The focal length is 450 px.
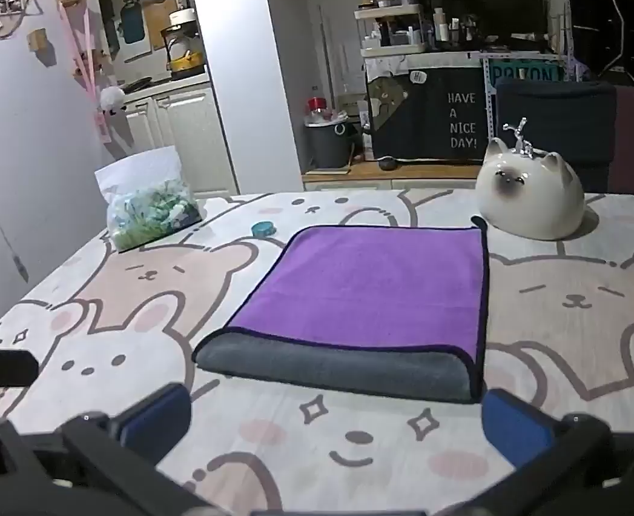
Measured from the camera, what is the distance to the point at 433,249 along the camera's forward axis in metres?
0.60

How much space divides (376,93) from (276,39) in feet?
1.96

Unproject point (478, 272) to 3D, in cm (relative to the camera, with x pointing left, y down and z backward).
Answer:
(-20.0, 1.6, -53.4)

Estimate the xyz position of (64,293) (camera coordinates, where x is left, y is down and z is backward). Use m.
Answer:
(0.443, 0.055, -0.699)

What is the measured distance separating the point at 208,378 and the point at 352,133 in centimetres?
222.4

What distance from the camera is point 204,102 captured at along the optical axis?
2.47 meters

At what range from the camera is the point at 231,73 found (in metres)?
2.31

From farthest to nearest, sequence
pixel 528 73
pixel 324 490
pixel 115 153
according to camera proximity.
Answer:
pixel 528 73, pixel 115 153, pixel 324 490

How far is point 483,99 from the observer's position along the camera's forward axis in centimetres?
201.9

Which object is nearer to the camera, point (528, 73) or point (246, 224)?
point (246, 224)

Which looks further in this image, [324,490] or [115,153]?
[115,153]

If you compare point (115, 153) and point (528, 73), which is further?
point (528, 73)

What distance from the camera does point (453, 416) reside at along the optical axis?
361mm

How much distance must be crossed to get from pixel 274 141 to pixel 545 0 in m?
1.71

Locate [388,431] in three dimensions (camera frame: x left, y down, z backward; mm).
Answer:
(-61, 148, -362)

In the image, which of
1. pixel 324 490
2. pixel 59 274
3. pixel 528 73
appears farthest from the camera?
pixel 528 73

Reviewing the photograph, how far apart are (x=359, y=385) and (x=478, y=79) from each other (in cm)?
200.1

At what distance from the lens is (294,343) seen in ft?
1.54

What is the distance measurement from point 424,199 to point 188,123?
2.18 m

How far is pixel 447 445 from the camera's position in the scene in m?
0.34

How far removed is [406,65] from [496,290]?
190.3 cm

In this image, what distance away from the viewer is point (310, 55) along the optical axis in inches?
98.24

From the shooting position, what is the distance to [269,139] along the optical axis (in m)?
2.46
